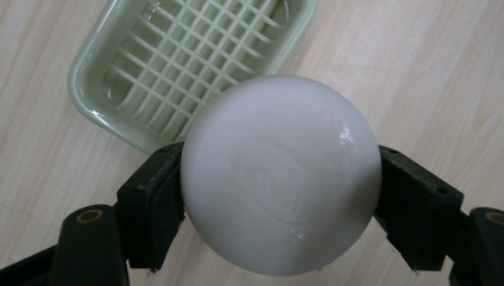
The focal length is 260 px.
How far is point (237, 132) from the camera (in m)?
0.074
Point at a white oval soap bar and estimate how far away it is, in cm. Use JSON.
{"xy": [281, 171], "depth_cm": 7.4}
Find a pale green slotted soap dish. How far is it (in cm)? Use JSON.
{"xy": [170, 50], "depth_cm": 15.1}
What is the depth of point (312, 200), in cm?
7.6
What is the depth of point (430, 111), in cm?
17.6
